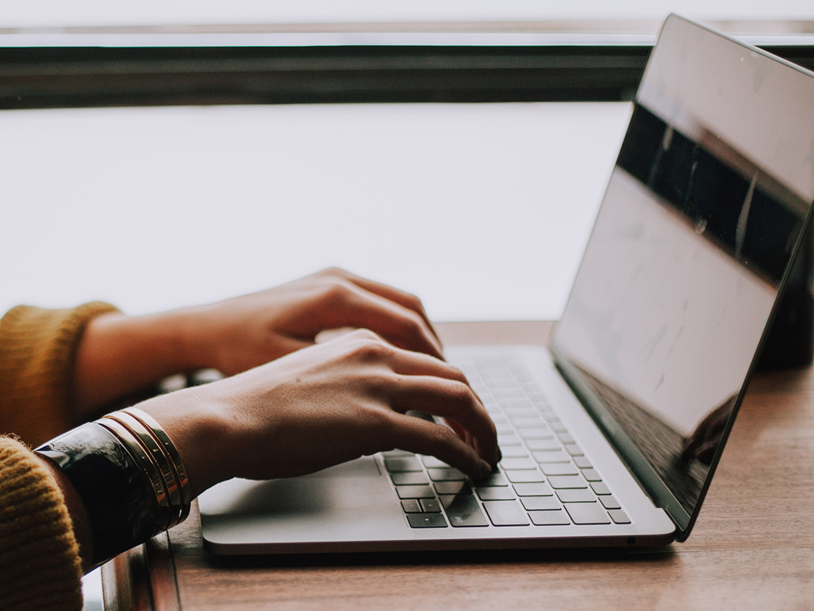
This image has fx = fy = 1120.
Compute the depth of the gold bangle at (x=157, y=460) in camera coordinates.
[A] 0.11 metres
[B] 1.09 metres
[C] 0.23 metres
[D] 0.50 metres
[D]
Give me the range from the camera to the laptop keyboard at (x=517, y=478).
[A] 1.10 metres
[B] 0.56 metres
[B]
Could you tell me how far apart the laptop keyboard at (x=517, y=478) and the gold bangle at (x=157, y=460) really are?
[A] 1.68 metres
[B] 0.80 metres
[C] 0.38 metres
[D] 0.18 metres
[D]
